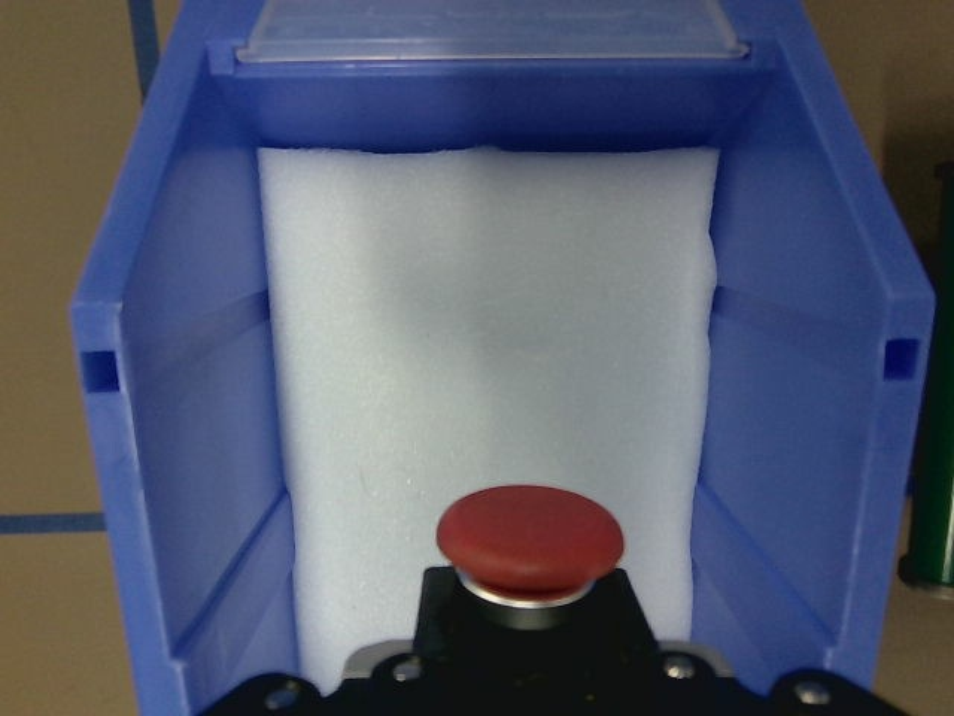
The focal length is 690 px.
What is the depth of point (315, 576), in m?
0.293
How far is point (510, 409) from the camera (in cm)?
27.6
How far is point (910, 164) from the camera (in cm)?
28.9
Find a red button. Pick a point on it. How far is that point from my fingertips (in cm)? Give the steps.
Where the fingertips would meet: pixel (534, 608), depth ≈ 16.0 cm
Red button: pixel (534, 543), depth ≈ 14.0 cm
Ahead = object depth − fingertip depth = 14.0 − 16.0 = -2.0 cm
Right of the fingertips ≈ -0.2 cm
Down from the fingertips ≈ -2.0 cm
Total distance = √(ahead² + right² + down²) = √((-2.0)² + (-0.2)² + (-2.0)²) = 2.8 cm
